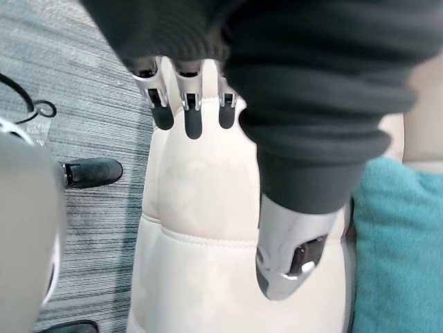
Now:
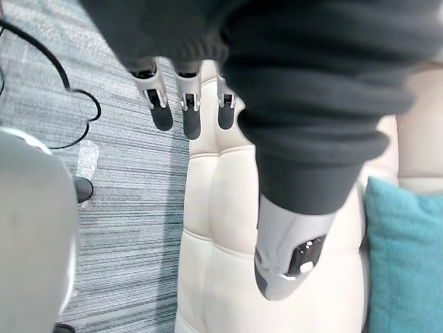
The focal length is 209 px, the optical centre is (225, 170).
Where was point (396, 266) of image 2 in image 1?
[385, 260]
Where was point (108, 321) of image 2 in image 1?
[55, 311]
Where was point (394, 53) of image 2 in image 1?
on the gripper
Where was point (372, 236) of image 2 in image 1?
[357, 221]
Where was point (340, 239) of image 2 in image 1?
hidden
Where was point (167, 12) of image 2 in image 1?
on the gripper
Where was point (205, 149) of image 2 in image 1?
hidden
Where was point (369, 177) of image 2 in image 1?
hidden
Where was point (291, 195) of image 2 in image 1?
on the gripper
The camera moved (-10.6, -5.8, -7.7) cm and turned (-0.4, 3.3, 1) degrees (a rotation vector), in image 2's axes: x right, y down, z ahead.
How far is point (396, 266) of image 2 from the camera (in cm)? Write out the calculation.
Match in image 1: (385, 260)
Lens distortion: small
With the camera's turn undone = (385, 260) rotated by (0.4, -3.3, -1) degrees = (368, 252)
Parallax in x = 368 - 396 = -28 px
Pixels from centre = 368 - 225 = 143 px
Depth = (focal length * move right - pixels from centre * move ahead) / parallax = (209 * (-10.6) - 143 * (-7.7)) / (-28) = (-2215.4 - (-1101.1)) / (-28) = -1114.3 / (-28) = 39.8 cm
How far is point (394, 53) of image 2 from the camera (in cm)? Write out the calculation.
Match in image 1: it moves with the camera, so can't triangulate
Depth by eye ~ 4.6 cm
